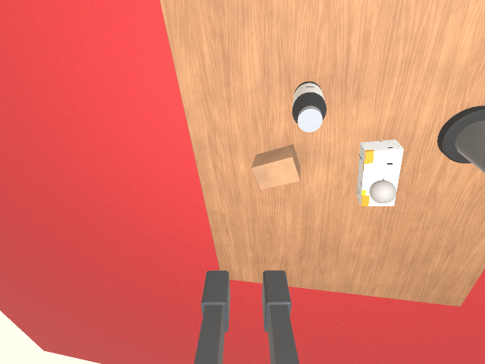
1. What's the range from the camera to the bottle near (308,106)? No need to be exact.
30 centimeters.
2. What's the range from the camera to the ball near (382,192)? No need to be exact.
39 centimeters.
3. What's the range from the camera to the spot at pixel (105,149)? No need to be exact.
166 centimeters.
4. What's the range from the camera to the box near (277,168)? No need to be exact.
43 centimeters.
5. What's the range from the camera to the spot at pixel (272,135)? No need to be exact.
46 centimeters.
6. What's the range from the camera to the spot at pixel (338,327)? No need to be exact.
221 centimeters.
